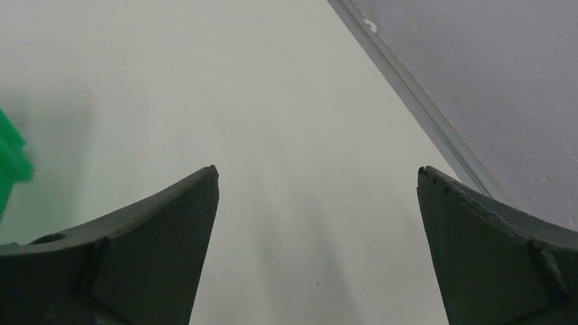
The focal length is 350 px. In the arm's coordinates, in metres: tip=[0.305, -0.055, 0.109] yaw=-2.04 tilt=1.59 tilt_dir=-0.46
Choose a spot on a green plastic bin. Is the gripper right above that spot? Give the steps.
Green plastic bin: at (6, 166)
Spot straight below the gripper: (285, 257)
Offset right in the image ≈ -0.166 m
Offset up in the image ≈ 0.028 m
Image right, in the arm's axes = (cos(yaw), sin(yaw)) = (cos(-2.04), sin(-2.04)) = (-0.452, -0.892)
Image up, in the arm's axes = (-sin(yaw), cos(yaw)) = (0.892, -0.452)
Move = offset right × image right + offset up × image up = -0.166 × (-0.452, -0.892) + 0.028 × (0.892, -0.452) = (0.100, 0.135) m
Goal = tip + move = (0.305, -0.055) + (0.100, 0.135) = (0.405, 0.080) m
Length of the move = √(0.100² + 0.135²) = 0.168 m
Lined up (within 0.02 m)? 0.168 ≥ 0.02, so no
